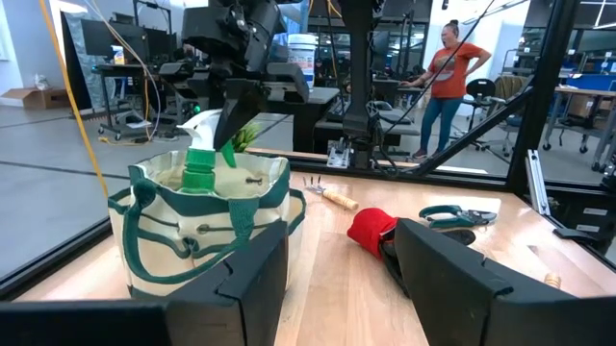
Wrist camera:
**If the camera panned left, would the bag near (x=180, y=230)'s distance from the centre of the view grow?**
no

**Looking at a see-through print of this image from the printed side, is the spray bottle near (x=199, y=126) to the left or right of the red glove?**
left

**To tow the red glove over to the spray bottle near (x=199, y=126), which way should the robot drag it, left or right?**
left

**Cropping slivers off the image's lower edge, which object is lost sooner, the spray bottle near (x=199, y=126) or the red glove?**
the red glove

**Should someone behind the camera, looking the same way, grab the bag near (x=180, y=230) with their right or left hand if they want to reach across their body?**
right

